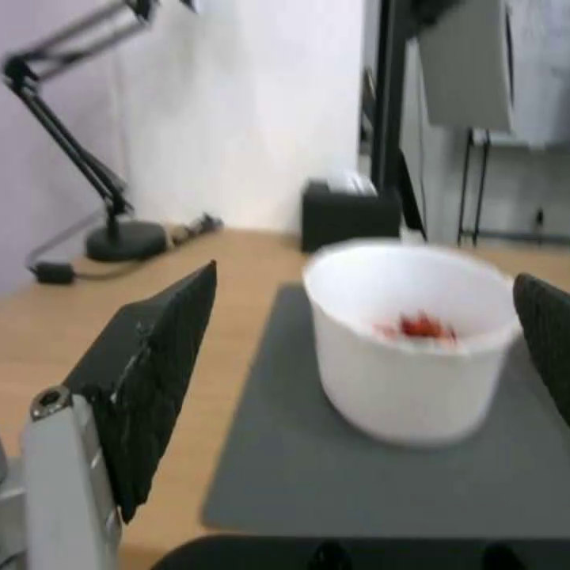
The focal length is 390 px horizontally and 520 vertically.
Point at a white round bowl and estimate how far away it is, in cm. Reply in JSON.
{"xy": [412, 393], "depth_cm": 33.1}
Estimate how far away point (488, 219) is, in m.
2.982
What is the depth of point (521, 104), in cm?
263.4
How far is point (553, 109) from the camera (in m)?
2.630
